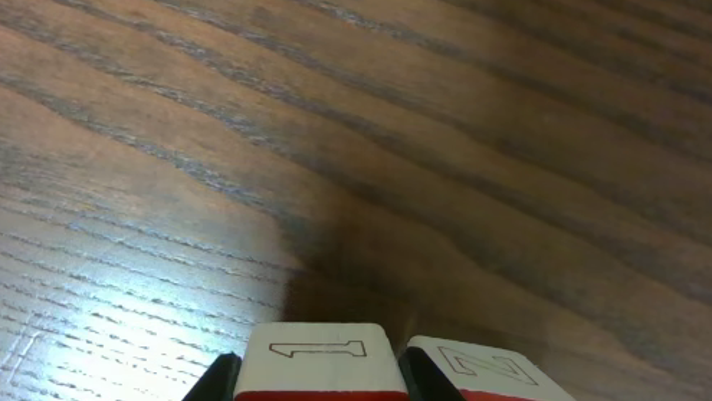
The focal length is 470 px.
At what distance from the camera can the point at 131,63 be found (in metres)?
0.112

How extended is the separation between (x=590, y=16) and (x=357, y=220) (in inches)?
3.03

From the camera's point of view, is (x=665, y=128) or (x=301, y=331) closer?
(x=301, y=331)

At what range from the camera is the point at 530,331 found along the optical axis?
0.124 m

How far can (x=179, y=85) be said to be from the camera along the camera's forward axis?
0.113 meters

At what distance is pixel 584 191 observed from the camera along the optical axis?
0.124 meters

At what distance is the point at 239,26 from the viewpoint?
11.4 centimetres

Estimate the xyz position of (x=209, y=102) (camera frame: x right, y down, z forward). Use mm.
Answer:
(-37, -24, 114)

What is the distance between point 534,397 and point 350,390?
40 millimetres

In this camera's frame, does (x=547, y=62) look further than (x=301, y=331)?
Yes

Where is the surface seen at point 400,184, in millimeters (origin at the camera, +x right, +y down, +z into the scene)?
(11, -4, 120)

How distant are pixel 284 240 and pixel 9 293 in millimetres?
72

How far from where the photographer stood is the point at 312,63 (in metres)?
0.116

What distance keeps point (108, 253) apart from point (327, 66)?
73 millimetres

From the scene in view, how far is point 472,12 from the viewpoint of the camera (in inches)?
4.71

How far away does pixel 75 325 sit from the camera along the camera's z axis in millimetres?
113

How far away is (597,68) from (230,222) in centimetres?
10.0

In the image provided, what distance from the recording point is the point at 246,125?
0.115 metres

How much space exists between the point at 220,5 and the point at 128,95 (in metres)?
0.032

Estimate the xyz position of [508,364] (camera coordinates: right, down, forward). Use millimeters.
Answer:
(35, 38, 110)
